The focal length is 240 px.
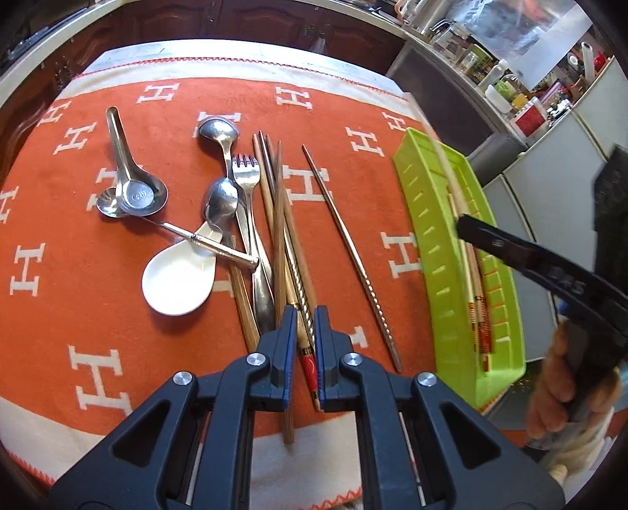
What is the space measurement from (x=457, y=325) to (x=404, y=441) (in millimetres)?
156

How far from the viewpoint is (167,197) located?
151 millimetres

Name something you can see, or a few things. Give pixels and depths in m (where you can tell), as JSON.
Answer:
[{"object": "orange cloth", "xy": [79, 255]}, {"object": "white spoon", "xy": [176, 283], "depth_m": 0.128}, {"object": "metal chopstick", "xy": [351, 248], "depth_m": 0.195}, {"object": "green tray", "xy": [427, 219], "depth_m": 0.216}, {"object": "fork", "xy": [245, 172], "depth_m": 0.176}, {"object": "wooden chopsticks", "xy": [279, 218], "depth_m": 0.183}]

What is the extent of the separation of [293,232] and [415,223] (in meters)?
0.134

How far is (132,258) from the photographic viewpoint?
137 millimetres

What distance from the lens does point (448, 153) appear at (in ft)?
0.906

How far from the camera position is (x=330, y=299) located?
0.175 m

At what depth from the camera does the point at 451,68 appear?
0.533m

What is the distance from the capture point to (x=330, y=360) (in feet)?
0.259

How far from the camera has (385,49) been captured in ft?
2.447

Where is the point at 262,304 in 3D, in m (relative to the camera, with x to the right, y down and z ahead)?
(-0.029, 0.037, 0.152)

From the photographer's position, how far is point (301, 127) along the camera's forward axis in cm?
24.8

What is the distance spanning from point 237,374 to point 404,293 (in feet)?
0.559

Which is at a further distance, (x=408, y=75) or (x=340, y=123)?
(x=408, y=75)

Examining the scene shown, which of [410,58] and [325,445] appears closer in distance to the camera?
[325,445]

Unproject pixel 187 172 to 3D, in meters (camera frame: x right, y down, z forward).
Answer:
(-0.102, -0.062, 0.179)

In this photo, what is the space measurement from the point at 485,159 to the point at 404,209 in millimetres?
589

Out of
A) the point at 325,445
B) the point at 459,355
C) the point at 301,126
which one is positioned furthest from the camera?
the point at 301,126
